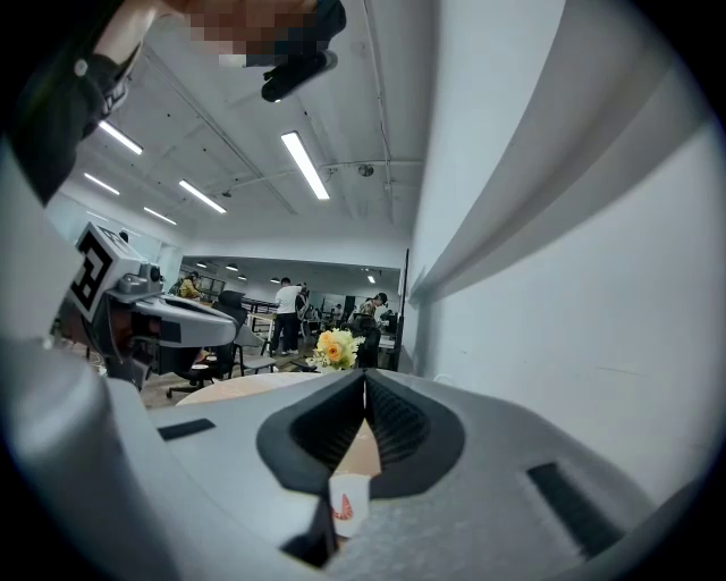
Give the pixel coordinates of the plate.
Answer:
[348,489]

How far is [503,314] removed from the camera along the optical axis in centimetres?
49.0

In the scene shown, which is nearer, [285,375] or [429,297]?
[285,375]

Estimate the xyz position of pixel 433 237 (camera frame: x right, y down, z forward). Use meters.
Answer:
(0.461, -0.316, 1.069)

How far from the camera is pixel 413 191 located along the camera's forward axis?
7.837 feet

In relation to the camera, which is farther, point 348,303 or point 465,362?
point 348,303

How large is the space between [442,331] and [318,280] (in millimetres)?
4679

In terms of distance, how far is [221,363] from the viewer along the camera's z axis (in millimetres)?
1284

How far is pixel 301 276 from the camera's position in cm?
541.8

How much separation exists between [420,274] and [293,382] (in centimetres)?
137.5

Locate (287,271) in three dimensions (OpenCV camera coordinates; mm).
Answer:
(-2589, -449, 5443)

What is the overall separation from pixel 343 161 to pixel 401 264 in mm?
2045

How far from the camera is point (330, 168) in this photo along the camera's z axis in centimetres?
222.8

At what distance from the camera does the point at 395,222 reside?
335.6 cm

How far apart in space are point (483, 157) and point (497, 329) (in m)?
0.558

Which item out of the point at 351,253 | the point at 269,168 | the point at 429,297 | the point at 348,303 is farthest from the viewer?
the point at 348,303

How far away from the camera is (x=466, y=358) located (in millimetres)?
723

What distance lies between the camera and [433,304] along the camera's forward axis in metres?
1.586
